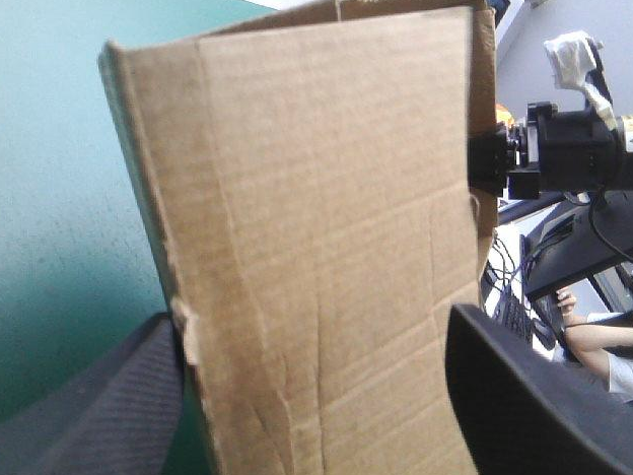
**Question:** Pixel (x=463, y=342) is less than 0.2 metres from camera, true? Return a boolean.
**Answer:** true

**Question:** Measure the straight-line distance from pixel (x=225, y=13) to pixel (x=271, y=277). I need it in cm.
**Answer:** 68.4 centimetres

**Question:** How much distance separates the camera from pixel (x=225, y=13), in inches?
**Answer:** 28.0 inches

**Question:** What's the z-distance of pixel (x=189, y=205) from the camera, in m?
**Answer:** 0.109 metres

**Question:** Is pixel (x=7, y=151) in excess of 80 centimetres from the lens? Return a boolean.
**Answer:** false

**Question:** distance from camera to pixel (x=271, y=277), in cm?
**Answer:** 12.7 centimetres

